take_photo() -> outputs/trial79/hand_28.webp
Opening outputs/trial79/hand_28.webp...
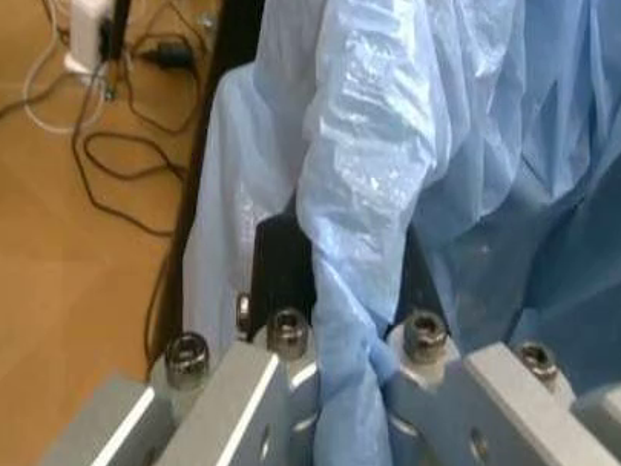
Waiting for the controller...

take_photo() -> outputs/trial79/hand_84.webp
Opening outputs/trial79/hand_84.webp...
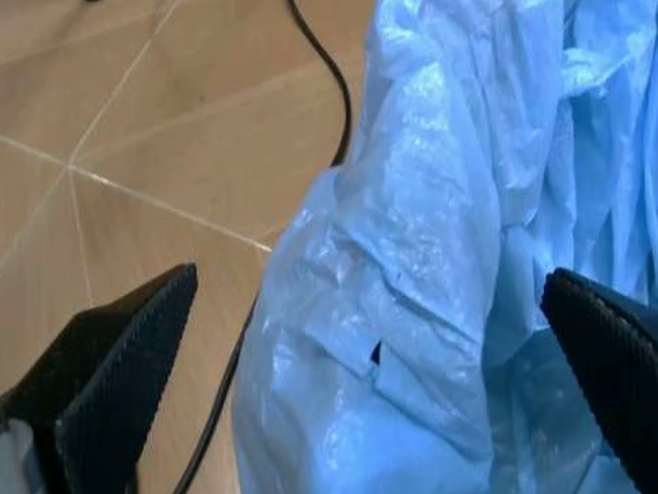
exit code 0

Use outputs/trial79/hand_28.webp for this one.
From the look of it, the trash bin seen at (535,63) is 178 millimeters from the camera.
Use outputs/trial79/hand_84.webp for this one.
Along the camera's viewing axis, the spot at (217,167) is 403 millimeters out.
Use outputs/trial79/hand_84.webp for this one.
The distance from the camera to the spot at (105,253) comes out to 363 millimeters.
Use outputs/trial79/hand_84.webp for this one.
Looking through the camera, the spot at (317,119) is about 430 millimeters away.
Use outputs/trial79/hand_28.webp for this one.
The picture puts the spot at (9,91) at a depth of 1089 millimeters.
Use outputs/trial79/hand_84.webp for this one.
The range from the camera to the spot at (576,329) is 104 millimeters.
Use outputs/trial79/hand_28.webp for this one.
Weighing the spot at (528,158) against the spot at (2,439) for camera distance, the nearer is the spot at (528,158).
